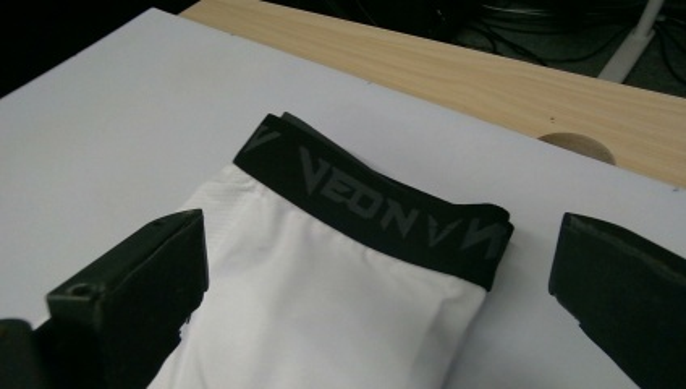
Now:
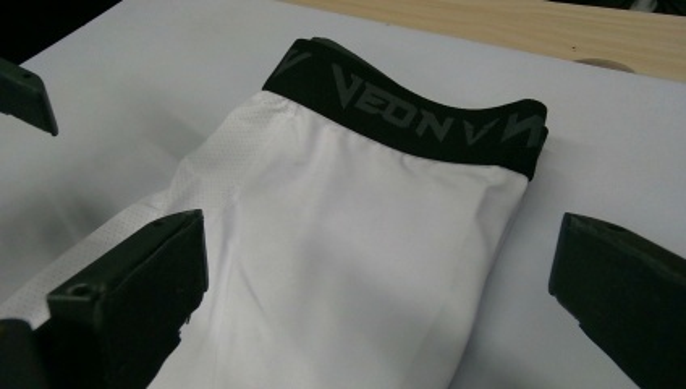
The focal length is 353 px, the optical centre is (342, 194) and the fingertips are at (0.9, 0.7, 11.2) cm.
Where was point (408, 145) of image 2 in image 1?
[371, 238]
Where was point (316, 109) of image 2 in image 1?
[282, 193]
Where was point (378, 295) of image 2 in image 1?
out of view
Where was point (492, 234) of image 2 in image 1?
[445, 352]
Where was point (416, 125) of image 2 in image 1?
[381, 216]
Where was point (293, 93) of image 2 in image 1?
[261, 174]
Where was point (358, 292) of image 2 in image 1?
out of view
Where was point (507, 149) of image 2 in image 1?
[465, 259]
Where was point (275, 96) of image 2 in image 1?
[243, 174]
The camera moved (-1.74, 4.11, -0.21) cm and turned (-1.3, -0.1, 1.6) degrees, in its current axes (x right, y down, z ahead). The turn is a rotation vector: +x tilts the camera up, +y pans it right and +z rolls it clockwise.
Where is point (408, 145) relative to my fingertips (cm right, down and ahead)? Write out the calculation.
Same point in image 1: (371, 238)
Lens distortion: small
Corrected for the turn = (371, 238) rotated by (1.3, 0.1, -1.6) degrees = (373, 229)
Parallax in y = 229 − 145 = 84 px
Pixels from centre = 229 − 194 = 35 px
Depth = (focal length × move down − pixels from centre × move ahead) / parallax = (353 × 4.11 − 35 × (-0.21)) / 84 = (1450.83 − (-7.35)) / 84 = 1458.18 / 84 = 17.4 cm
Right of the camera = (x − centre x) × depth / focal length = (408 − 342) × 17.4 / 353 = 3.3 cm
Down from the camera = (y − centre y) × depth / focal length = (145 − 194) × 17.4 / 353 = -2.4 cm
From the fingertips = (right, down, depth) − fingertips = (3.3, -2.4, 17.4) − (0.9, 0.7, 11.2) = (2.4, -3.1, 6.2) cm
Would closing now pinch that exact spot? no
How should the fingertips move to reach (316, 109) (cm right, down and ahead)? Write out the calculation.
Same point in image 1: (282, 193)
Lens distortion: small
Corrected for the turn = (282, 193) rotated by (1.3, 0.1, -1.6) degrees = (283, 187)
Parallax in y = 187 − 109 = 78 px
Pixels from centre = 187 − 194 = -7 px
Depth = (focal length × move down − pixels from centre × move ahead) / parallax = (353 × 4.11 − (-7) × (-0.21)) / 78 = (1450.83 − 1.47) / 78 = 1449.36 / 78 = 18.6 cm
Right of the camera = (x − centre x) × depth / focal length = (316 − 342) × 18.6 / 353 = -1.4 cm
Down from the camera = (y − centre y) × depth / focal length = (109 − 194) × 18.6 / 353 = -4.5 cm
From the fingertips = (right, down, depth) − fingertips = (-1.4, -4.5, 18.6) − (0.9, 0.7, 11.2) = (-2.3, -5.2, 7.4) cm
Would closing now pinch that exact spot? no
